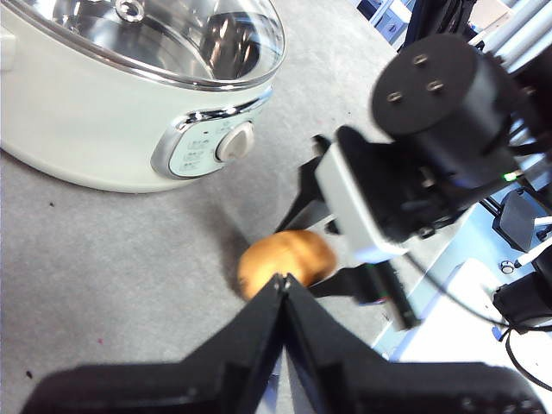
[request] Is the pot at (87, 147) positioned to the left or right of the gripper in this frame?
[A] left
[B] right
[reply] A
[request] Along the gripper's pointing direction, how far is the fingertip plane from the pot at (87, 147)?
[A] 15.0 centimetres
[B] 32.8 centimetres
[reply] A
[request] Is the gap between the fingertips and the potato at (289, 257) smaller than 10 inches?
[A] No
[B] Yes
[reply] B
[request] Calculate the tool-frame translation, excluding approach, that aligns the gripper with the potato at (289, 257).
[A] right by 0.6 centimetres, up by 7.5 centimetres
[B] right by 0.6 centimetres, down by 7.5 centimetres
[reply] B
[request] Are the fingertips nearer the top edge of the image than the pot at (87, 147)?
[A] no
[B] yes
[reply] A
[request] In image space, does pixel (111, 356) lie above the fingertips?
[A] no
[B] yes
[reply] A
